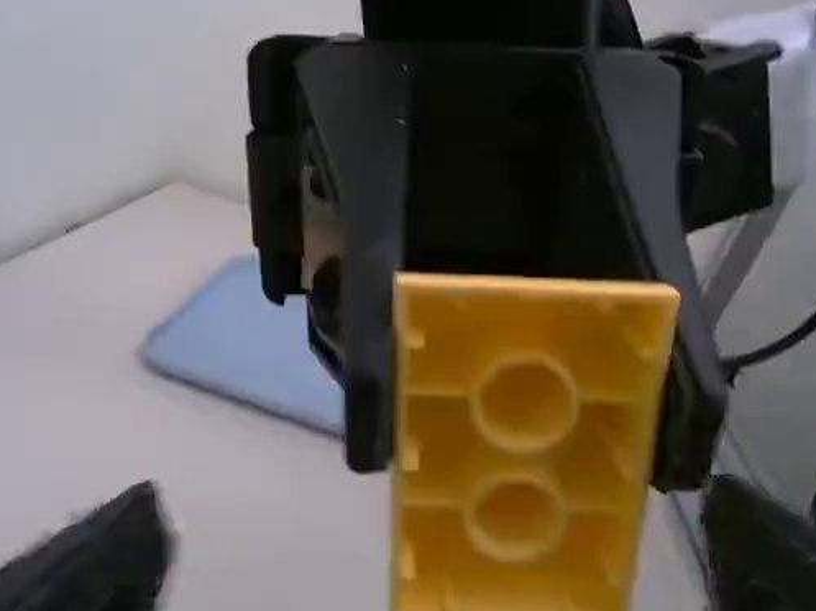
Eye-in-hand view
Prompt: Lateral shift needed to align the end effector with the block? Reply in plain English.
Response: Best guess: 1.0 centimeters to the right.

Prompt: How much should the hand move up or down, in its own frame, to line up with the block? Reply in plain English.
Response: Moving 2.5 centimeters up aligns it.

